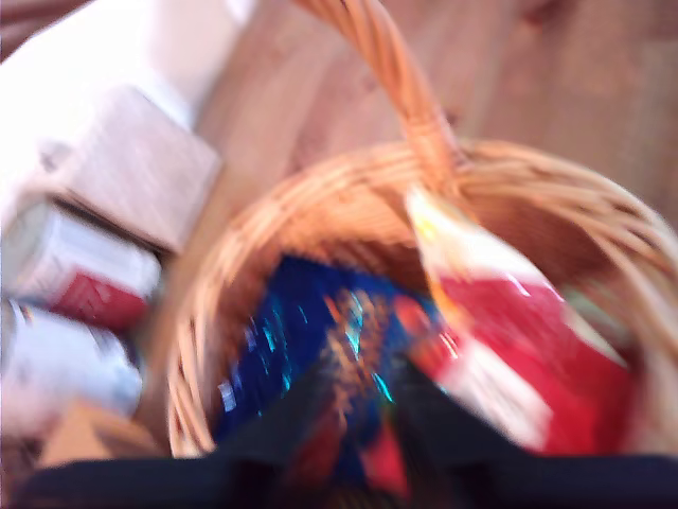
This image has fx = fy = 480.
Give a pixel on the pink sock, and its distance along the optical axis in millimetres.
This image doesn't seem to have a pink sock in it.
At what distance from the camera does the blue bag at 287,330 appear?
235 millimetres
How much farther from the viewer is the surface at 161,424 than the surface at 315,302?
154 millimetres
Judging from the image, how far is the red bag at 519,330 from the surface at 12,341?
358 millimetres
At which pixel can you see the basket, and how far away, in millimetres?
213,319, 242 millimetres
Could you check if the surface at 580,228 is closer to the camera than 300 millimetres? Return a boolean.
true
